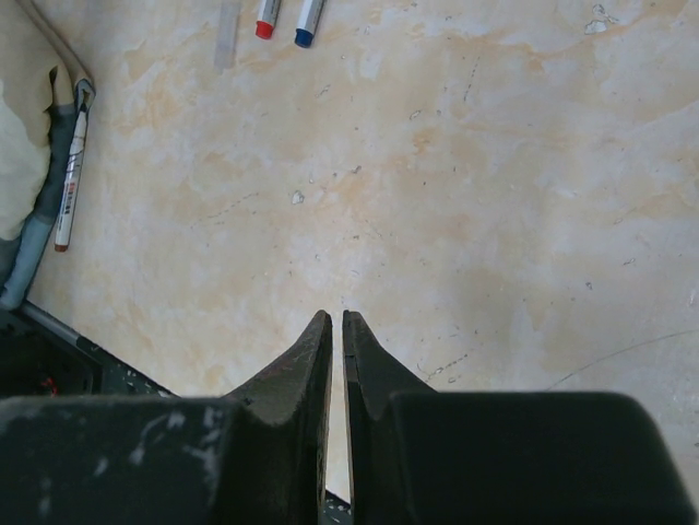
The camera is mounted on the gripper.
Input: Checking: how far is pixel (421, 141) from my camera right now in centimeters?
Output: Roughly 22.1 centimetres.
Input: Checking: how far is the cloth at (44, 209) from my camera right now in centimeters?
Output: Roughly 39.4 centimetres.
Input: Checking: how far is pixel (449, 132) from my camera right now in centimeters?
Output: Roughly 21.4 centimetres.
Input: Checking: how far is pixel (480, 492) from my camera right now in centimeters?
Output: Roughly 3.0 centimetres.
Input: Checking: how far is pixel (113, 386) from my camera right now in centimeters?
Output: Roughly 36.0 centimetres.
